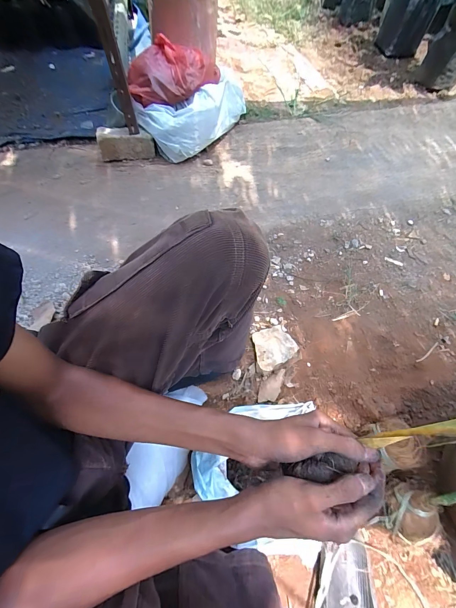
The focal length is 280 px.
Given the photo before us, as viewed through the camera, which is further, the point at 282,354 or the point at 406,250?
the point at 406,250

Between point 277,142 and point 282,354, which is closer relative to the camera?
point 282,354

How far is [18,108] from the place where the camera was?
4.170 ft

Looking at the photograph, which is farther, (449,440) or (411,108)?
(411,108)

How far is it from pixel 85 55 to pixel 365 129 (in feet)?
4.640

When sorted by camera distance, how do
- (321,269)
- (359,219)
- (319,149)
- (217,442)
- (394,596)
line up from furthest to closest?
(319,149) → (359,219) → (321,269) → (394,596) → (217,442)

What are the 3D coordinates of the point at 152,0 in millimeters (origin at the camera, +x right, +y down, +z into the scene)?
(-294, -1179, 1095)

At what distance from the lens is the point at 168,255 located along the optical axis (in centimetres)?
30.5

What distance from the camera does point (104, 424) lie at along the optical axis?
33.7 centimetres

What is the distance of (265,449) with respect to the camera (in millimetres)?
296

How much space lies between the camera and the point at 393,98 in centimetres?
155.1

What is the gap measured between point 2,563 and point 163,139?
3.801 feet

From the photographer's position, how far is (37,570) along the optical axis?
0.266m

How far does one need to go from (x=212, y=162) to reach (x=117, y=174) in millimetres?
367

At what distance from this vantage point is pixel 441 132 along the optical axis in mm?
1353

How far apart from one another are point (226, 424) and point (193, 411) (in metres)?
0.043

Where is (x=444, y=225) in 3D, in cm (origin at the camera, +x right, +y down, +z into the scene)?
(80.6, -29.2, 105.3)

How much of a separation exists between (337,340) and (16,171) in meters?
1.301

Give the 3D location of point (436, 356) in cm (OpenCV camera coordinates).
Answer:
(58.7, 14.8, 79.6)

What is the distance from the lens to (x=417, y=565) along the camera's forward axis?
0.575 metres

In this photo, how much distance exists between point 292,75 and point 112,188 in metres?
1.321

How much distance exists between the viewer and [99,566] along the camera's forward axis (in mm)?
267

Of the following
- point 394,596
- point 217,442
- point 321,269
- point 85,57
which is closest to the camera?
point 217,442
